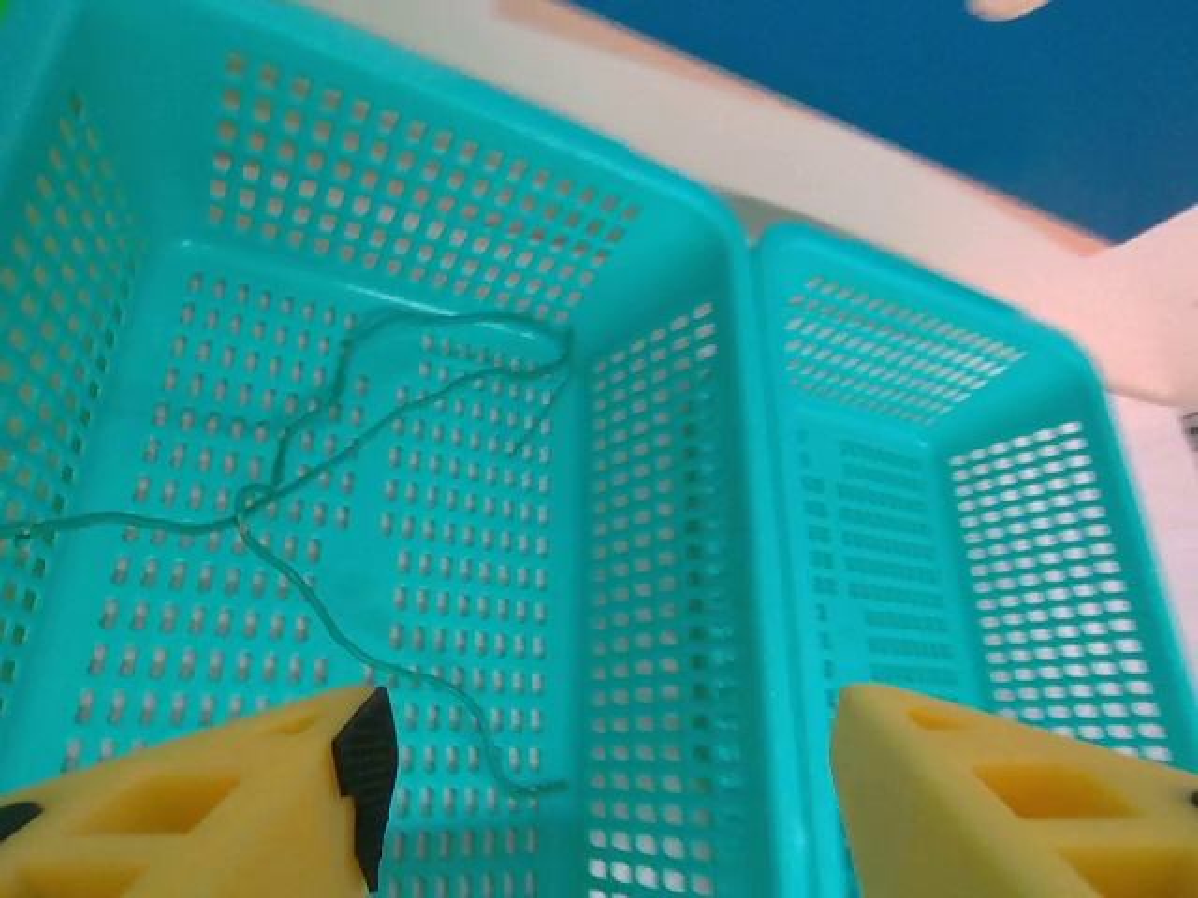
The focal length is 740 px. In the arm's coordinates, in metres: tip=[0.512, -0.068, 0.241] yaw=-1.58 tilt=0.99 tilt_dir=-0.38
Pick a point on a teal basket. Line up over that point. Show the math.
Teal basket: pixel (684, 625)
Where the gripper would land: (327, 770)
Error right in the image ~ 0.115 m
Error up in the image ~ 0.051 m
Image right, in the arm's axes = (cos(yaw), sin(yaw)) = (cos(-1.58), sin(-1.58)) = (-0.009, -1.000)
Image up, in the arm's axes = (-sin(yaw), cos(yaw)) = (1.000, -0.009)
Move = error right * image right + error up * image up = 0.115 * (-0.009, -1.000) + 0.051 * (1.000, -0.009) = (0.050, -0.115) m
New position = tip + move = (0.512, -0.068) + (0.050, -0.115) = (0.562, -0.183) m
Length of the move = sqrt(0.050**2 + (-0.115)**2) = 0.125 m
Lined up before the move (within 0.02 m)? 0.125 >= 0.02, so no
